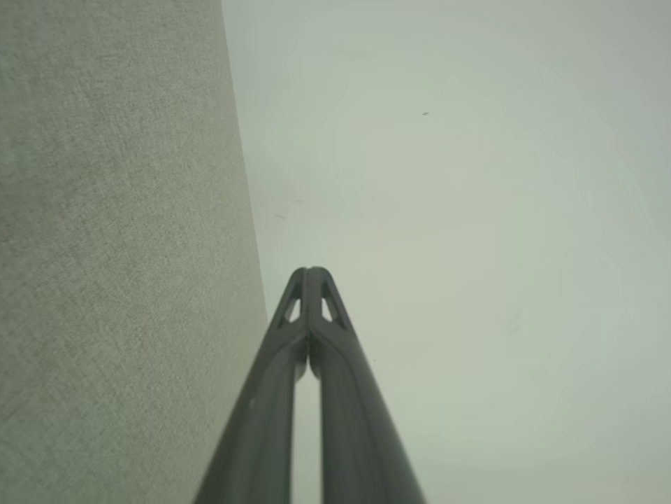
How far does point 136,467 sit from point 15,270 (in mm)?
130

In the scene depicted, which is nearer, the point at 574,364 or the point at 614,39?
the point at 614,39

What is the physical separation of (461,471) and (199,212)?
0.884 meters

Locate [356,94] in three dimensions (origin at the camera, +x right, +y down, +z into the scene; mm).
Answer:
(29, -234, 502)

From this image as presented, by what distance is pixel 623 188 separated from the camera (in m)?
0.520

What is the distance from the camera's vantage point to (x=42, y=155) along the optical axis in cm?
10.3

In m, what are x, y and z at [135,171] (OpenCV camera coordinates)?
(-0.094, -0.038, 0.150)

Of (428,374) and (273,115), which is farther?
(428,374)

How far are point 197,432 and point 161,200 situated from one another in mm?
174

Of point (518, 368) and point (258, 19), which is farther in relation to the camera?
point (518, 368)

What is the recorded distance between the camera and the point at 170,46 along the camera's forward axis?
171 mm

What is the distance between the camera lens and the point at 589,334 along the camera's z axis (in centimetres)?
65.1

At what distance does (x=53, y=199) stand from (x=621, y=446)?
1.025 metres

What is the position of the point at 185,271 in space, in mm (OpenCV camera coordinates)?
(-94, 12, 206)

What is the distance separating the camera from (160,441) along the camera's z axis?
0.628ft

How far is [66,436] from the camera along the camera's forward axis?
12.5cm

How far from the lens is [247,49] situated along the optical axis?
0.470m

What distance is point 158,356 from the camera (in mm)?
182

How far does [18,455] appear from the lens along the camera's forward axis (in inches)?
4.15

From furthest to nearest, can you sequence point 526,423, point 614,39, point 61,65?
point 526,423 → point 614,39 → point 61,65

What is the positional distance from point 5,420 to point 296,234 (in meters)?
0.551

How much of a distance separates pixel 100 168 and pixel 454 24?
1.595 feet

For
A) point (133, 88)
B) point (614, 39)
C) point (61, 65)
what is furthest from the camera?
point (614, 39)
